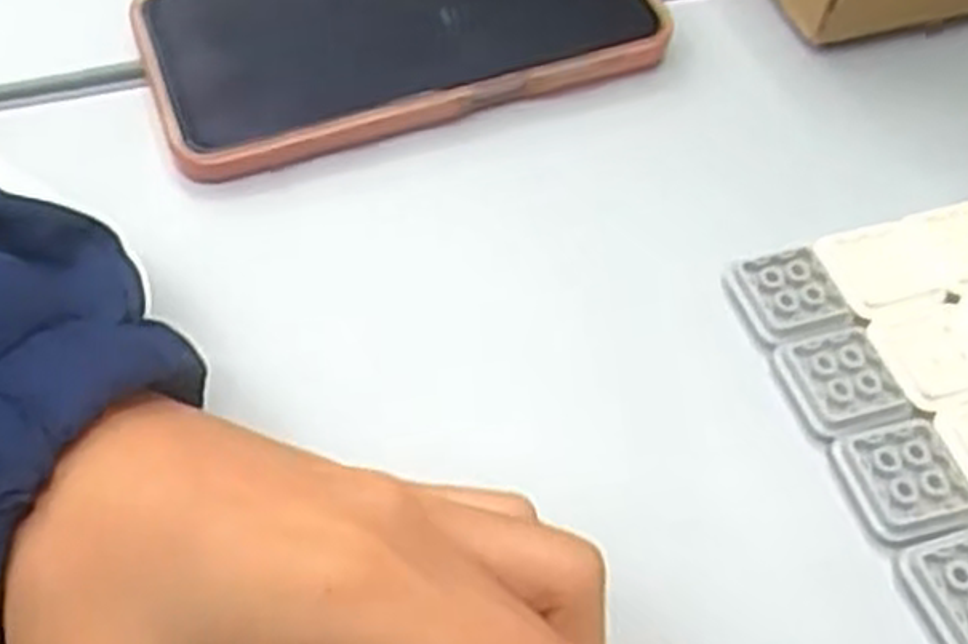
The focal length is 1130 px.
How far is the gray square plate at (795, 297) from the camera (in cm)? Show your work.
Edges: (737, 311), (833, 283)
Physical size ≈ 2.7 cm
Size in the image = sqrt((833 - 737)^2 + (311 - 283)^2) = 100 px
Distance = focal length * physical size / size in the image = 1130 * 2.7 / 100 = 30.5 cm
